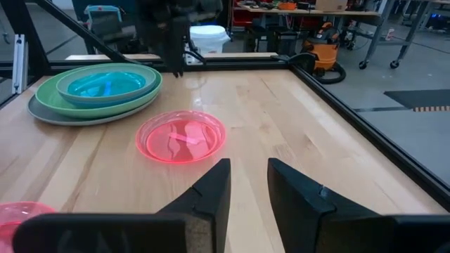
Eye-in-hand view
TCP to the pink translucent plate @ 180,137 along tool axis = 29 cm.
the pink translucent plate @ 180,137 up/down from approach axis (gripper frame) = Down by 10 cm.
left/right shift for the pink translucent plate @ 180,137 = Left by 9 cm.
